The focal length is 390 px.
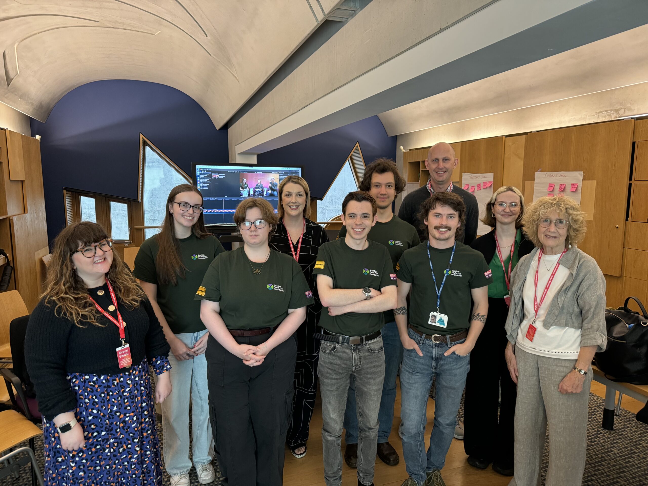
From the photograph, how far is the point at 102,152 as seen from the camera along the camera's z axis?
6.54 metres

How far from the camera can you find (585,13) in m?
1.25

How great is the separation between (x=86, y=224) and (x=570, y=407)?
2.35 m

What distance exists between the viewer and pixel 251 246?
75.4 inches

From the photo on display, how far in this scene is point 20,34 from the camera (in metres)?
3.73

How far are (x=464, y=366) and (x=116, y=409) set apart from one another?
1.64 meters

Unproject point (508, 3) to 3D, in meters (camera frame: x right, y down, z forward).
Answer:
(0.69, -0.90, 1.45)

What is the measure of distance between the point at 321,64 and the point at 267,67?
71 cm

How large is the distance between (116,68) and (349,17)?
4655 millimetres

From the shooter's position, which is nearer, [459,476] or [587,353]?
[587,353]

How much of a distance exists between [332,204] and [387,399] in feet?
19.0

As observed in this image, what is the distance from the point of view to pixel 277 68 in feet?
11.6

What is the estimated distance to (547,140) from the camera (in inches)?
183

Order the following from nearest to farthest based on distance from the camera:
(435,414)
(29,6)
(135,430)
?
(135,430)
(435,414)
(29,6)

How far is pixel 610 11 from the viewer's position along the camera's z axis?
1228 mm

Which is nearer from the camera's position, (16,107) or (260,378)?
(260,378)

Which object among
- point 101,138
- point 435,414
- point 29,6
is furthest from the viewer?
point 101,138

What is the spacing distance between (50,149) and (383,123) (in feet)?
19.4

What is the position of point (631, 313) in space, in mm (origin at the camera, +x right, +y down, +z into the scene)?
(1743, 400, 2186)

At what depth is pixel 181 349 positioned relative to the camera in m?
2.09

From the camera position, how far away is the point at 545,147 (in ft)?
15.4

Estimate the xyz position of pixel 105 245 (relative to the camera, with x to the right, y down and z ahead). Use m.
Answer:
(-0.92, 0.01, 1.62)

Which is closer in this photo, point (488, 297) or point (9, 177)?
point (488, 297)
